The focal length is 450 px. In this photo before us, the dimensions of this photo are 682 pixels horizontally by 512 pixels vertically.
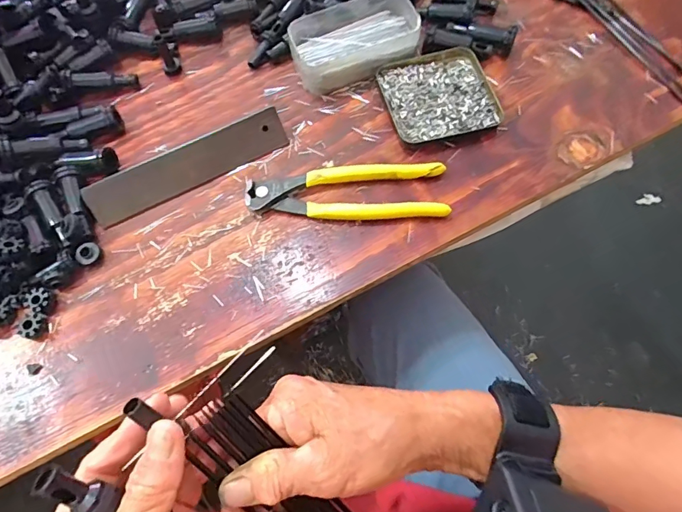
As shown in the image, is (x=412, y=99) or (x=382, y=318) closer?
(x=412, y=99)

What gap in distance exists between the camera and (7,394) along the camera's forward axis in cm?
33.1

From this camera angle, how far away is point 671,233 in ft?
4.166

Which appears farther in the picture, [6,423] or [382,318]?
[382,318]

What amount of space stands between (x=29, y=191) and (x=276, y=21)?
0.279 meters

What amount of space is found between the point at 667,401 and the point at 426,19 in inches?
36.55

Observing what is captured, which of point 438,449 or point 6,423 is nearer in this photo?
point 438,449

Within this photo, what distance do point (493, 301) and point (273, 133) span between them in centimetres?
80.9

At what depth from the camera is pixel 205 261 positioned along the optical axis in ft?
1.196

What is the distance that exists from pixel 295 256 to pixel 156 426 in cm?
17.5

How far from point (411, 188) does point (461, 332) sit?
18.0cm

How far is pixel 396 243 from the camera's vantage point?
0.365m

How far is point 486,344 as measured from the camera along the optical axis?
47.5cm

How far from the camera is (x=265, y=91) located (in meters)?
0.431

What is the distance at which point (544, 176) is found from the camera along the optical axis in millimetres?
381

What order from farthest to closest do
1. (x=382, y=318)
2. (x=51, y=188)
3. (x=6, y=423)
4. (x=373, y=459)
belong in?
(x=382, y=318)
(x=51, y=188)
(x=6, y=423)
(x=373, y=459)

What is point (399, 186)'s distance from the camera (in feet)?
1.258

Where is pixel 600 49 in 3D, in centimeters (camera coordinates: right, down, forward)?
(24.8, -19.7, 42.8)

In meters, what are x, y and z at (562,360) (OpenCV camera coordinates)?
(0.497, 0.235, 1.006)

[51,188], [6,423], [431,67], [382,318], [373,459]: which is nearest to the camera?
[373,459]

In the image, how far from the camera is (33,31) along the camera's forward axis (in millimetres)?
430

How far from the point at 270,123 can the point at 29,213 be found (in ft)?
0.695

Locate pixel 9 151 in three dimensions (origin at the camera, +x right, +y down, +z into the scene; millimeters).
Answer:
(-276, -87, 373)
